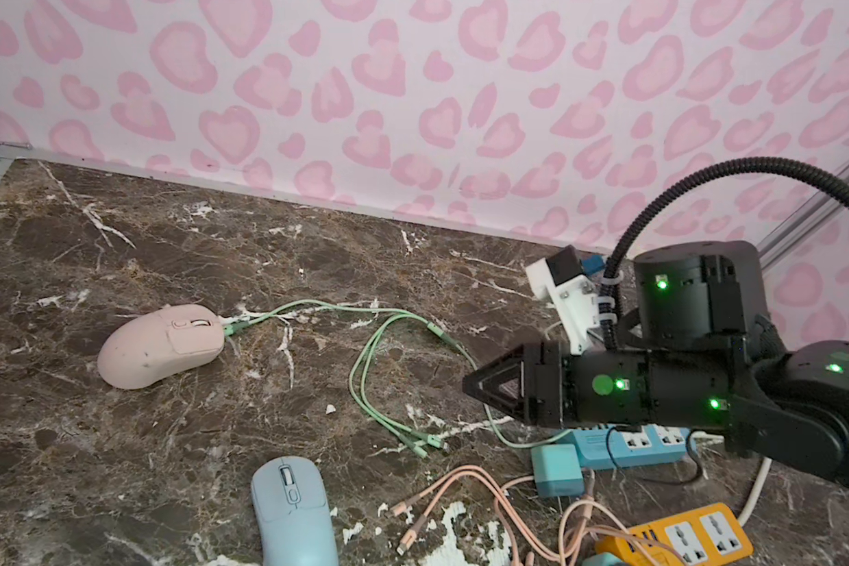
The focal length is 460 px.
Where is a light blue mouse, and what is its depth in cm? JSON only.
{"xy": [301, 558], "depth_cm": 34.4}
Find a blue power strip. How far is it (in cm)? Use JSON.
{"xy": [648, 447], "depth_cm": 49.8}
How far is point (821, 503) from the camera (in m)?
0.559
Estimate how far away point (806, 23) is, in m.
0.545
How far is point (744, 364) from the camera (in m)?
0.281
